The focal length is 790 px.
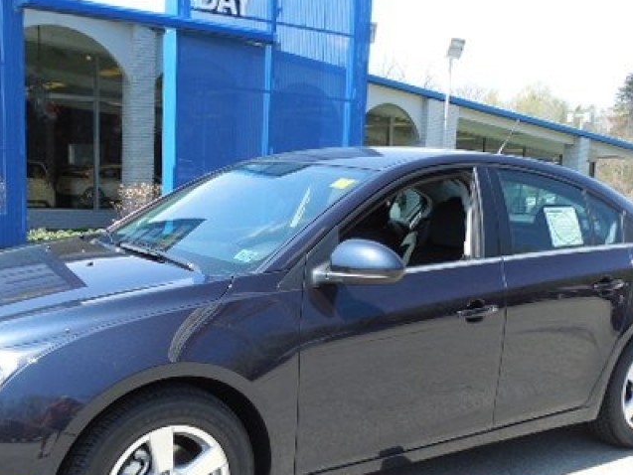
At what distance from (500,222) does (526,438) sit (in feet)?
5.00

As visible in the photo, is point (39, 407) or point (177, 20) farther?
point (177, 20)

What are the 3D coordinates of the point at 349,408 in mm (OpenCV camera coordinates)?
(137, 714, 3278)

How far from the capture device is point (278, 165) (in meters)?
4.22

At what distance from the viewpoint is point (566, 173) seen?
451 cm

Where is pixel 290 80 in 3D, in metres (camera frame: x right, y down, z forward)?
(-0.44, -2.61, 13.47)

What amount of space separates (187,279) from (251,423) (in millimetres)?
621

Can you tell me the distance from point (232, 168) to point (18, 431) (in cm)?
227

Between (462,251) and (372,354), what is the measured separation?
0.81 metres

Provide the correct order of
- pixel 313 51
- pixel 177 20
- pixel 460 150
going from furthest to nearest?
1. pixel 313 51
2. pixel 177 20
3. pixel 460 150

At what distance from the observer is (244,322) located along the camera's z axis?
9.83ft

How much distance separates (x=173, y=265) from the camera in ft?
10.9

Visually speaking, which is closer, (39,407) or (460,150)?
(39,407)

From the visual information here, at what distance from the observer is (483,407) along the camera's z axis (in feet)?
12.3

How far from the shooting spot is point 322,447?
3.23 meters

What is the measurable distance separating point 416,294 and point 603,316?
1.33 metres

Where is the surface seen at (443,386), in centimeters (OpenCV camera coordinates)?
(57, 67, 358)

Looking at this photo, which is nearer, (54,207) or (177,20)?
(177,20)

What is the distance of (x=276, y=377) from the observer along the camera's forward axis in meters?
3.03

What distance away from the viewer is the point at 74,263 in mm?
3436

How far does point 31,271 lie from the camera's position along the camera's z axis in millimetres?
3326

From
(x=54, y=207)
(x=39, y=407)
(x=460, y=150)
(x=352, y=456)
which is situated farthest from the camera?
(x=54, y=207)

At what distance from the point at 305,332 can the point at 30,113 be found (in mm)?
14763
